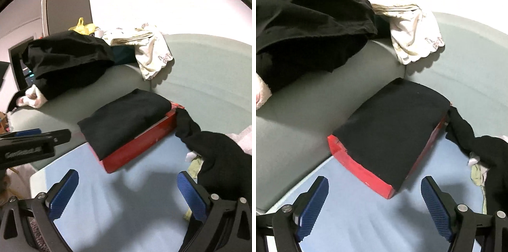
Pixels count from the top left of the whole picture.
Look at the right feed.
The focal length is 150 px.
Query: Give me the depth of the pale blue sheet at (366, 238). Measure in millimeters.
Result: about 209 millimeters
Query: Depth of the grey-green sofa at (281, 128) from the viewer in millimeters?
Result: about 271 millimeters
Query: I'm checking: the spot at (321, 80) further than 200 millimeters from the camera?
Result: yep
